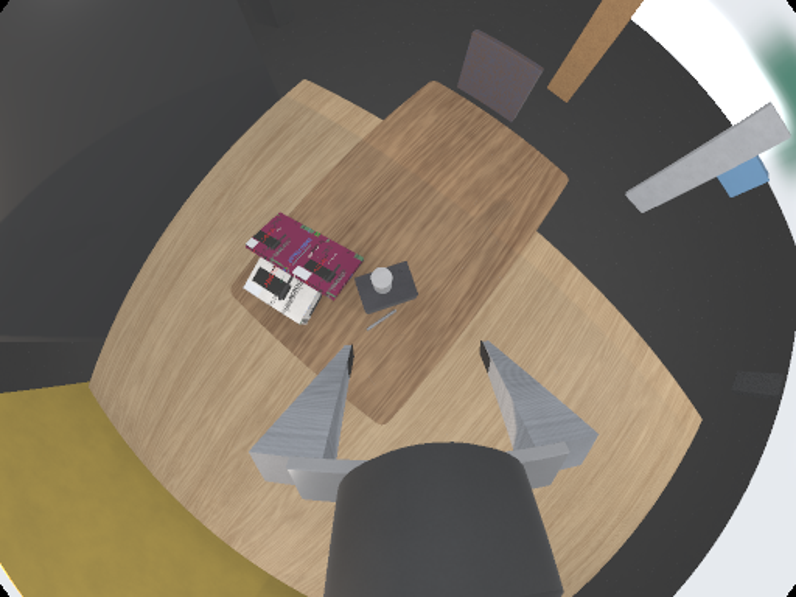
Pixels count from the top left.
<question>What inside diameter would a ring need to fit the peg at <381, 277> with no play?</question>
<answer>Approx. 0.021 m.</answer>
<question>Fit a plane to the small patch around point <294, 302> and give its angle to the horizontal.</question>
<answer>Approx. 0°.</answer>
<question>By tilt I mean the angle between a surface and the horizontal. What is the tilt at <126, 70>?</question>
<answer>Approx. 90°.</answer>
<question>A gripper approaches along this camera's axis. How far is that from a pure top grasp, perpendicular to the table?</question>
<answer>Approx. 6°.</answer>
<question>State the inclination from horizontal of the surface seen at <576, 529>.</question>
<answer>Approx. 0°.</answer>
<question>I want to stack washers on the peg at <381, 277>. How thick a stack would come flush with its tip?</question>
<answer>Approx. 0.050 m.</answer>
